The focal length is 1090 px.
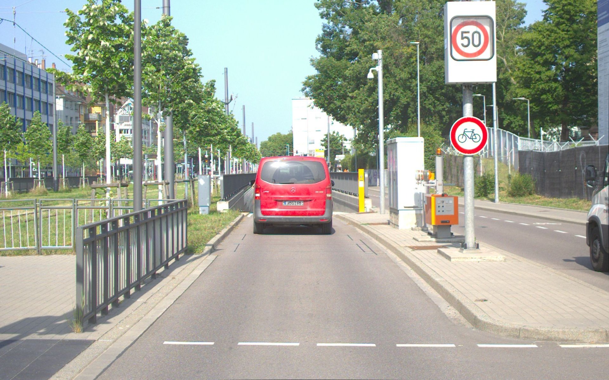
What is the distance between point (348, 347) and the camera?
930cm

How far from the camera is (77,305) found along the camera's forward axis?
1178 cm

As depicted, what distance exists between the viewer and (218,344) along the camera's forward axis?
368 inches

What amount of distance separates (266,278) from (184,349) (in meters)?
6.02

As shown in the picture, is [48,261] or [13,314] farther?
[48,261]

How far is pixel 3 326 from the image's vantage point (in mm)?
10234

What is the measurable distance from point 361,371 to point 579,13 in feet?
247

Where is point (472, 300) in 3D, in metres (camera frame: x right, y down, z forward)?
(1.85, 1.23, 11.81)

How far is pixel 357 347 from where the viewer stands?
9247mm

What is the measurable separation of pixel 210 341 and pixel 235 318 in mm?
1480

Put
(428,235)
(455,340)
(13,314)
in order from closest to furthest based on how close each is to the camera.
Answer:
(455,340)
(13,314)
(428,235)

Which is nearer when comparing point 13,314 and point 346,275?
point 13,314

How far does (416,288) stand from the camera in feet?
45.9

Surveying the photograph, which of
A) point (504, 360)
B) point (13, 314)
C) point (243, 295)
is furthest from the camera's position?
point (243, 295)

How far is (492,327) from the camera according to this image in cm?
1005

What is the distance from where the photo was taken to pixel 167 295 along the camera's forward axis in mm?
12751

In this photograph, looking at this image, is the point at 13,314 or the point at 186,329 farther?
the point at 13,314

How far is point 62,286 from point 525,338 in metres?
6.33

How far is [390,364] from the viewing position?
8521mm

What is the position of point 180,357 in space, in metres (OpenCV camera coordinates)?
(-0.98, 1.37, 8.73)

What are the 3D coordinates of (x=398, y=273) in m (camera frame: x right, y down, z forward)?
(1.41, 1.27, 15.96)

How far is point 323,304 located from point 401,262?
555 centimetres

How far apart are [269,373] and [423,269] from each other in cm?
848
